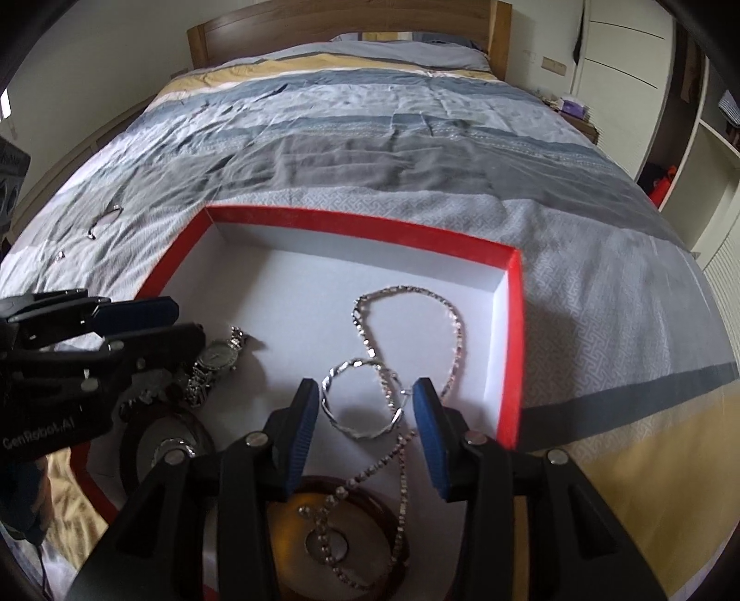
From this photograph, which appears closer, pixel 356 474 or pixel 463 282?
pixel 356 474

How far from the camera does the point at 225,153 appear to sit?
32.6 cm

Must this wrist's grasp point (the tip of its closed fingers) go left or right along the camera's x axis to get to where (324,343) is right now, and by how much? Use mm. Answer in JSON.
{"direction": "left", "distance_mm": 23}

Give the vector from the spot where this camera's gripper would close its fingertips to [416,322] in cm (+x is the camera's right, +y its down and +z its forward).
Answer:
(2.6, -3.0, 2.4)

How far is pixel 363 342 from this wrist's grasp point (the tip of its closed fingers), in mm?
28

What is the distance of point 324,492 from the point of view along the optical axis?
4.01 inches

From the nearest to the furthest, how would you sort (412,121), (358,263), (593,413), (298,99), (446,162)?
1. (593,413)
2. (358,263)
3. (446,162)
4. (412,121)
5. (298,99)

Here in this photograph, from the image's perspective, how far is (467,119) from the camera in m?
0.39

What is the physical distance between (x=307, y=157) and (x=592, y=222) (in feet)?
1.04

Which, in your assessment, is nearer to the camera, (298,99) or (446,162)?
(446,162)

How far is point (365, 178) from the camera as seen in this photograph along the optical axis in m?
0.24

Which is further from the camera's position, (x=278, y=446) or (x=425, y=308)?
(x=425, y=308)

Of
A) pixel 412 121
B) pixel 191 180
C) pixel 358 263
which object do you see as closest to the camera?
pixel 358 263

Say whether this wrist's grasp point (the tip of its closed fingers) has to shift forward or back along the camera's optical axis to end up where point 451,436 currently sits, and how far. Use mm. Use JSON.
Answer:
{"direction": "back", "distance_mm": 51}

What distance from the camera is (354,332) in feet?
0.50

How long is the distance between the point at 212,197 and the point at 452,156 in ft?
0.87

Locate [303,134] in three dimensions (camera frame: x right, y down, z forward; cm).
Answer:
(-8.7, -24.7, 33.4)

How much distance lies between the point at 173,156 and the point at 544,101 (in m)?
1.75

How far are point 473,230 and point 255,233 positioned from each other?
15.6 centimetres

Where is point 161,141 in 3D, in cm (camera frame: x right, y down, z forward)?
(-47.4, -39.3, 44.0)

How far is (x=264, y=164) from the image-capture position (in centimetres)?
28.4

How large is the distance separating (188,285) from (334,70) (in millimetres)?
1017

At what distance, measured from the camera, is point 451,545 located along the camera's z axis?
0.09 meters

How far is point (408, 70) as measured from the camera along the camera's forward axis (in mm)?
757

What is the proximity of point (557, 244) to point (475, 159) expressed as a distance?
149 mm

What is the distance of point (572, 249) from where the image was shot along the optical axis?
18.7cm

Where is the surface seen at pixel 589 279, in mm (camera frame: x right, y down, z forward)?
(171, -24, 167)
